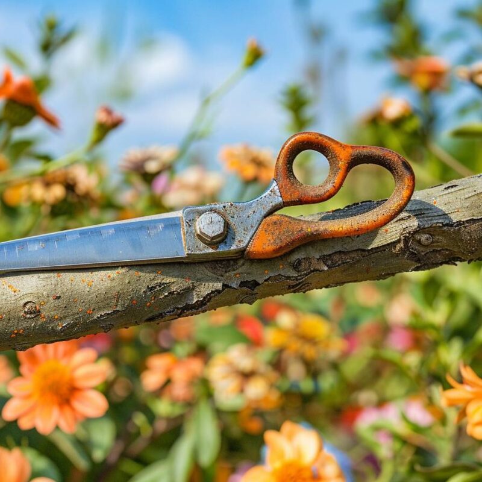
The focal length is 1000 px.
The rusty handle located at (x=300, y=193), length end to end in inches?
approx. 2.9 inches

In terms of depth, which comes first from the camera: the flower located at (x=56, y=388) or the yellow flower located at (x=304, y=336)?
the flower

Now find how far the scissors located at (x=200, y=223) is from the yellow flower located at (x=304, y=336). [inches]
approx. 12.2 inches

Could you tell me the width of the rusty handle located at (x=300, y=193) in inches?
approx. 1.8 inches

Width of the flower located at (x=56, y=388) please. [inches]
approx. 2.3 inches

